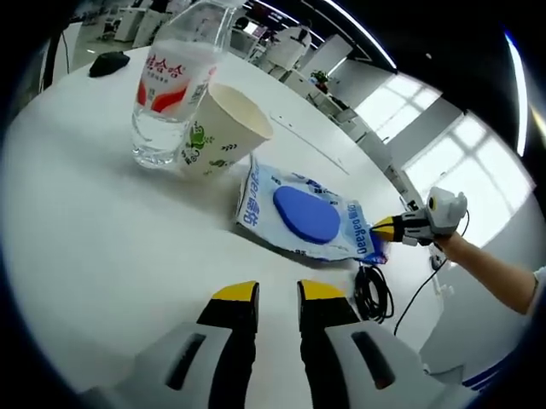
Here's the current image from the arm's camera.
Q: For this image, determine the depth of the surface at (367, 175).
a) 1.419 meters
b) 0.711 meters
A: b
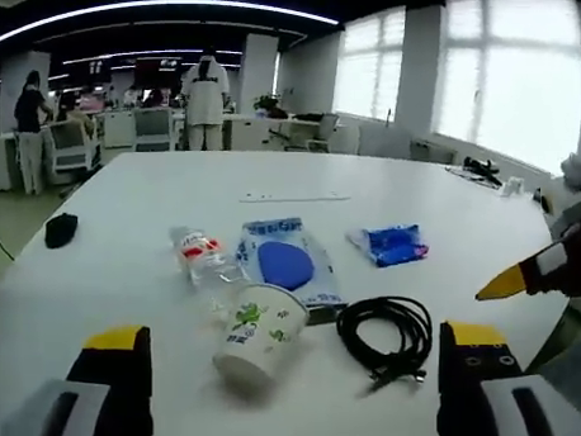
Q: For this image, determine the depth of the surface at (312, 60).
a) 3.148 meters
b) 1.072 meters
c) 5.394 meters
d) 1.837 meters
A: c
